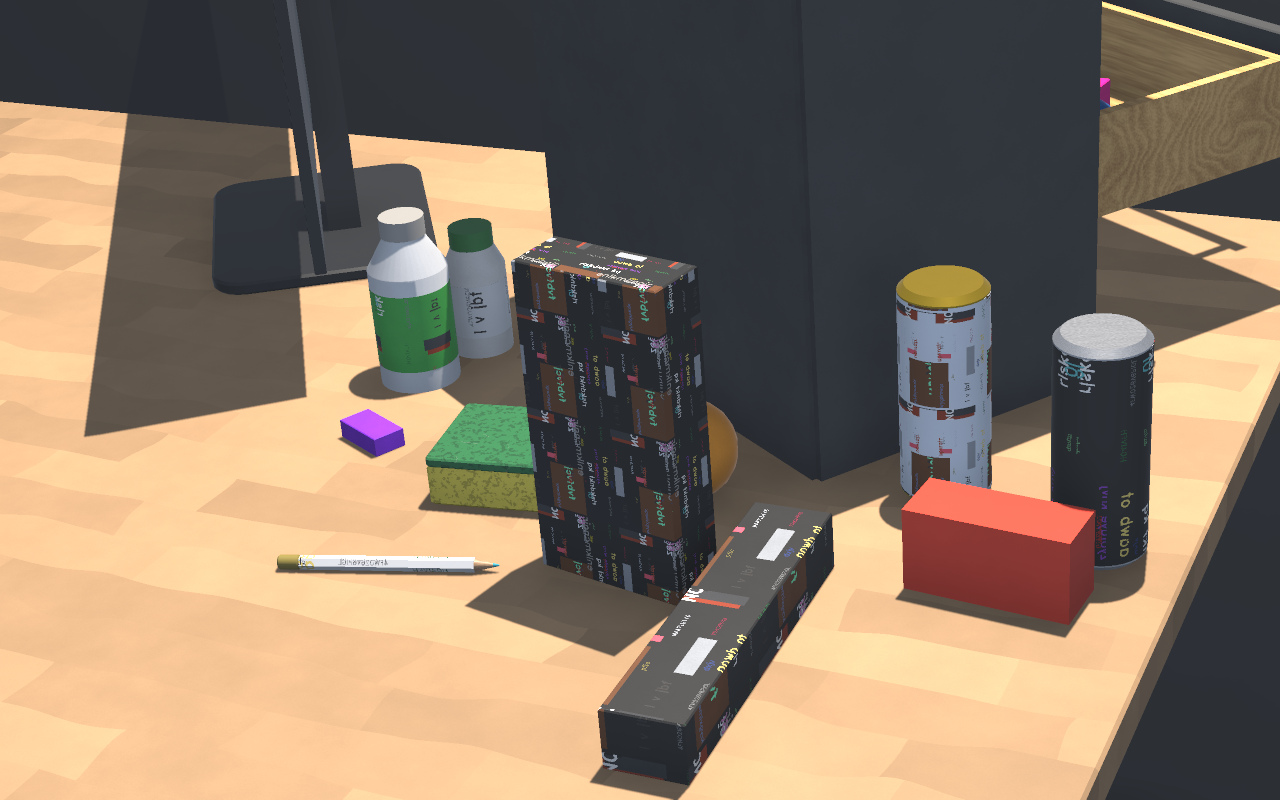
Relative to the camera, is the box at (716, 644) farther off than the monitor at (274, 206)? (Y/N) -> N
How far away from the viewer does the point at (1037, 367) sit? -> 1.39 m
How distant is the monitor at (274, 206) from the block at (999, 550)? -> 0.81 m
